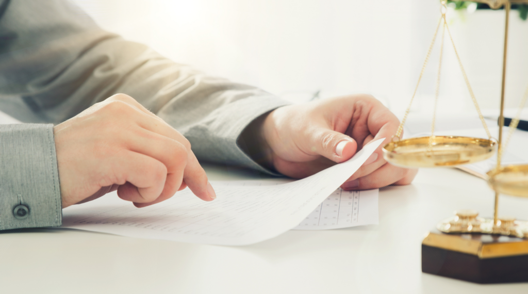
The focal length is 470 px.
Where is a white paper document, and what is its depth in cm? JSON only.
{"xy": [218, 213], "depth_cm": 33.3}
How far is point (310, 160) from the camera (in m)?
0.47
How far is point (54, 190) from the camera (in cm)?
30.8
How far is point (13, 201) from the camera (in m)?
0.30
